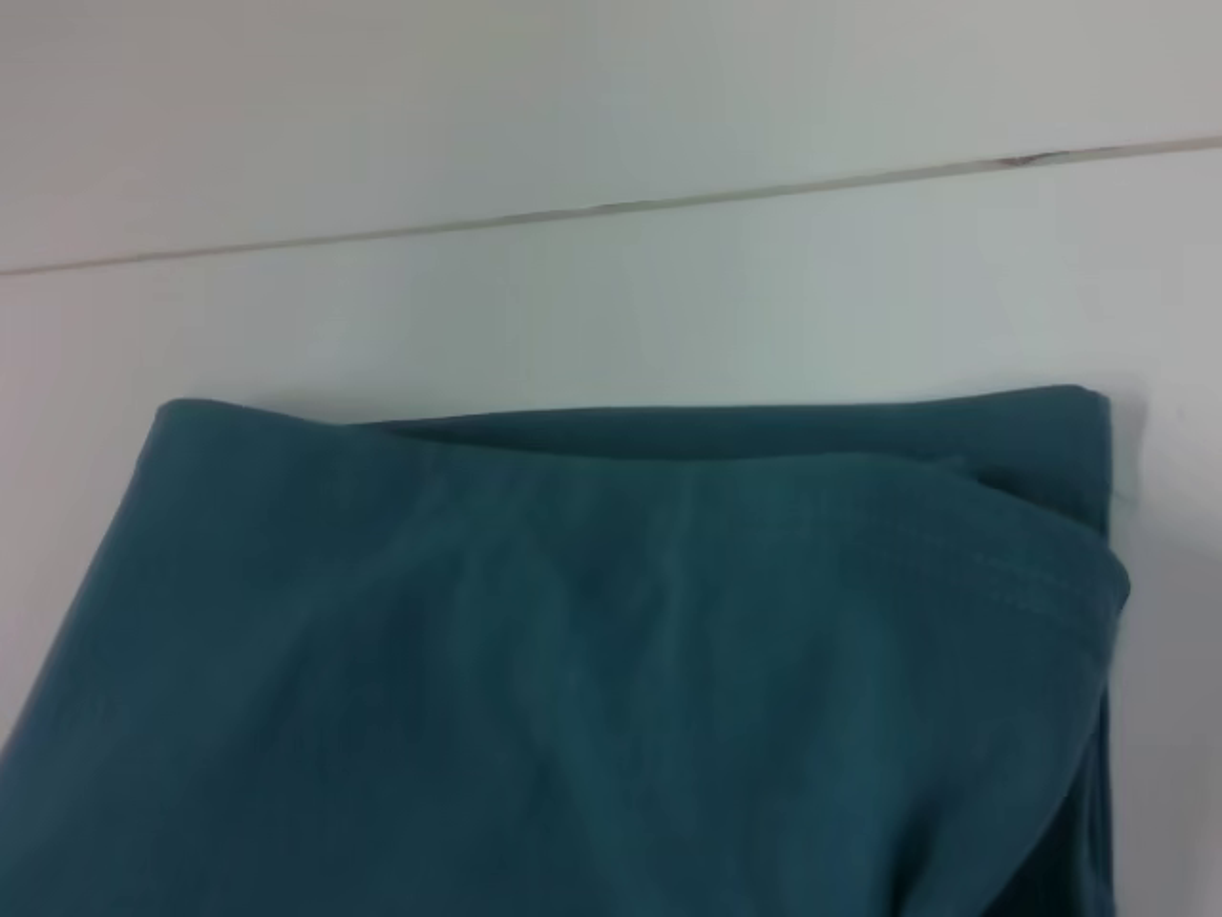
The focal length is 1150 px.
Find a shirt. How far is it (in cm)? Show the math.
Pixel: (575, 690)
Edges: (52, 651), (1112, 651)
Span in the image = 1112 − 52 = 1060 px
True span ≈ 23.4 cm
Distance = focal length × true span / span in the image = 1150 × 23.4 / 1060 = 25.4 cm
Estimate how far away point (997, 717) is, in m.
0.205
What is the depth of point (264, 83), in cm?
42.2
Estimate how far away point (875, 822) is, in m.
0.202
